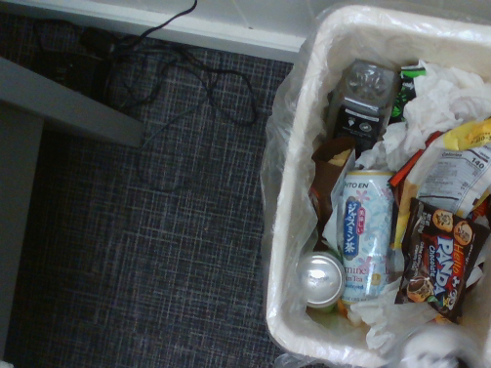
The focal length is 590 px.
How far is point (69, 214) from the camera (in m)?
0.999
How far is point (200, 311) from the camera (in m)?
0.969
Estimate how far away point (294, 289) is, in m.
0.577
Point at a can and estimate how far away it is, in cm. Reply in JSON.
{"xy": [367, 194], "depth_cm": 61.2}
